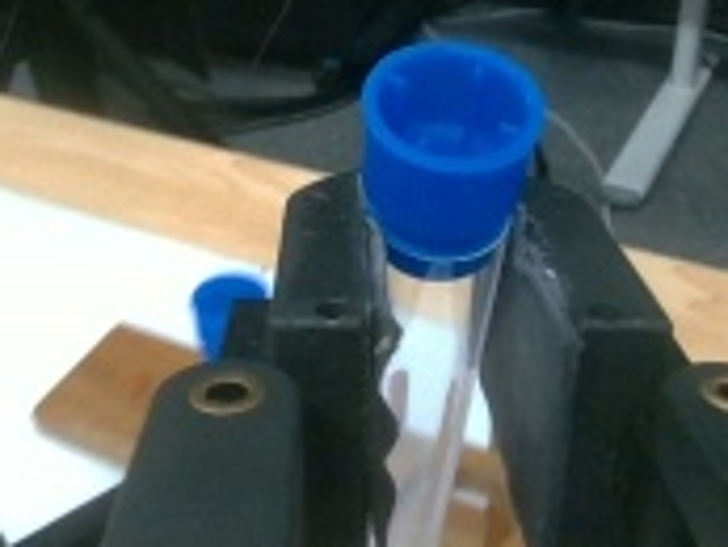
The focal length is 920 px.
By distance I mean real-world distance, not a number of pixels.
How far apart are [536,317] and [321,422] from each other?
0.069 ft

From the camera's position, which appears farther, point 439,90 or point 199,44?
point 199,44

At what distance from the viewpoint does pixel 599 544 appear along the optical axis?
0.083 meters

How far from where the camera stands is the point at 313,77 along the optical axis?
173.5 cm

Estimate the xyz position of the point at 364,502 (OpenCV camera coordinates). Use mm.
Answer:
(0, 21, 84)

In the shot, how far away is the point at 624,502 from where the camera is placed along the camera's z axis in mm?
81

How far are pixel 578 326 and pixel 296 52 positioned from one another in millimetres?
1624

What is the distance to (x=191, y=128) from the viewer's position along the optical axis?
158.8cm

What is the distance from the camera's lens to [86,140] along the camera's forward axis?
1.711ft

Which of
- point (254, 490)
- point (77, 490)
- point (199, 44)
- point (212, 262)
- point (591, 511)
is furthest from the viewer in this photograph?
point (199, 44)

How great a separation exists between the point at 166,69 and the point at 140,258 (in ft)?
4.290

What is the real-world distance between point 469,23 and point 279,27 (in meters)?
0.529

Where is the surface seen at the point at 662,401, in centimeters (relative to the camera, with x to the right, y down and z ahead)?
(2.3, 1.0, 7.3)

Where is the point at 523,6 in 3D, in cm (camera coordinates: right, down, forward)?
(35.2, -59.4, 199.9)

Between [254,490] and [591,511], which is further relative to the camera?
[591,511]

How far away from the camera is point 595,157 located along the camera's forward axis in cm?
154.2

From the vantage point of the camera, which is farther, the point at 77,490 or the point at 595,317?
the point at 77,490

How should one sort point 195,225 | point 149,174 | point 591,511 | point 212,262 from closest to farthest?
1. point 591,511
2. point 212,262
3. point 195,225
4. point 149,174

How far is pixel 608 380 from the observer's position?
7.6 cm

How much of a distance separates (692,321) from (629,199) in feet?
3.550

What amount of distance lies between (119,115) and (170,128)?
128 millimetres

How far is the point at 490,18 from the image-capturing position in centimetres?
196.4

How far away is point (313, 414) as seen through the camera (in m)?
0.079
